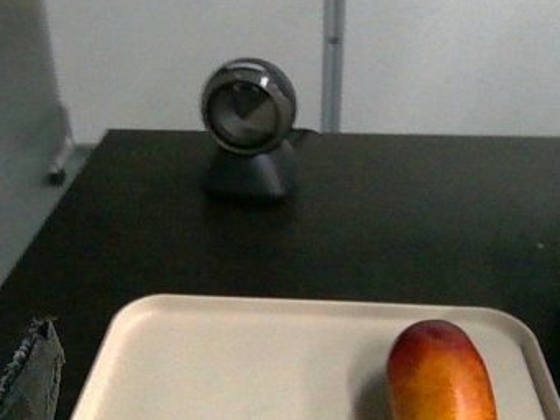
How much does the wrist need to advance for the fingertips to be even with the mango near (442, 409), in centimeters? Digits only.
16.8
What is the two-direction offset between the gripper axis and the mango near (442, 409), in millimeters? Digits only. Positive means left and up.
-88, -212
